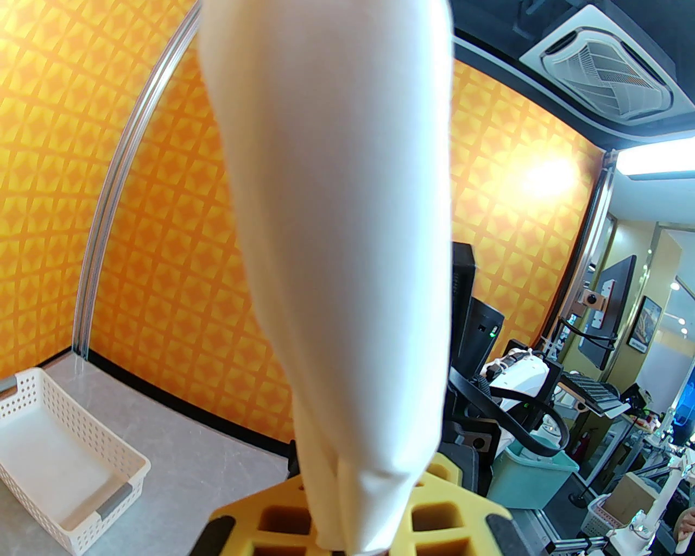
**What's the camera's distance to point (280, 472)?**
647 mm

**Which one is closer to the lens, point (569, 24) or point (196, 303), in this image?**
Point (196, 303)

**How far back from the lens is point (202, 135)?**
640 mm

